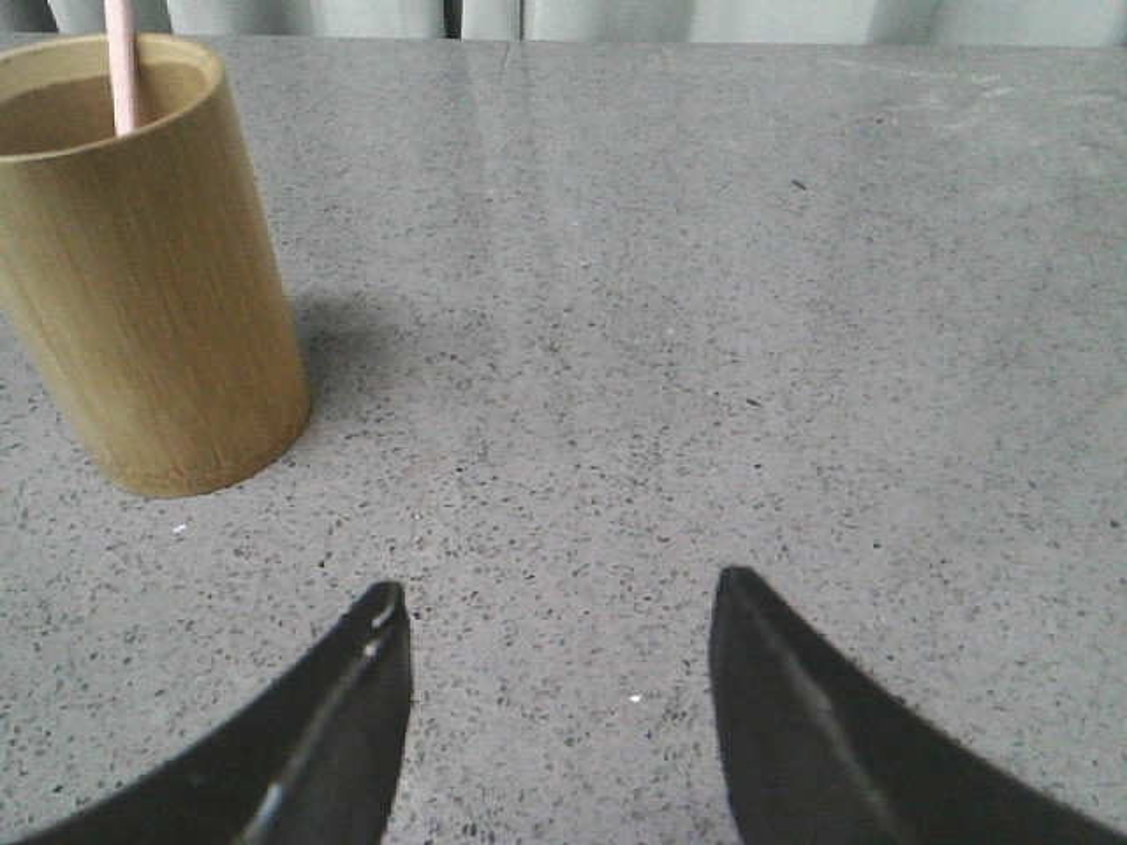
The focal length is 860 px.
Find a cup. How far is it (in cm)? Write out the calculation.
Pixel: (143, 298)
Edges: (73, 40), (196, 494)
Span in pixels = sqrt((196 - 73)**2 + (494 - 40)**2) = 470 px
True span ~ 14.7 cm
Distance from the camera = focal length * true span / span in pixels = 860 * 14.7 / 470 = 26.9 cm
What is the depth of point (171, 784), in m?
0.067
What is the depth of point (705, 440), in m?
0.321
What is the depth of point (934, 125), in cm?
50.7
